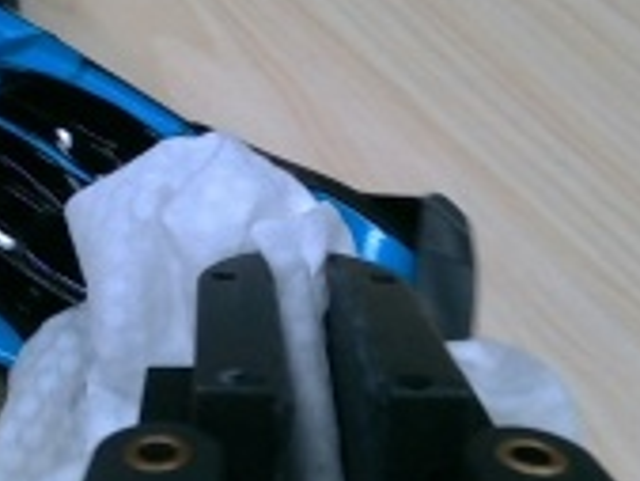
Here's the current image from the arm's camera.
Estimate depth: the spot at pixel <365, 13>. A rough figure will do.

22 centimeters

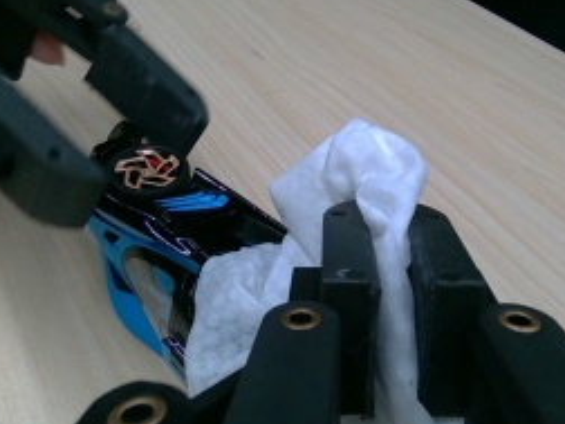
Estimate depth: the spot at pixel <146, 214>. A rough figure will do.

14 centimeters

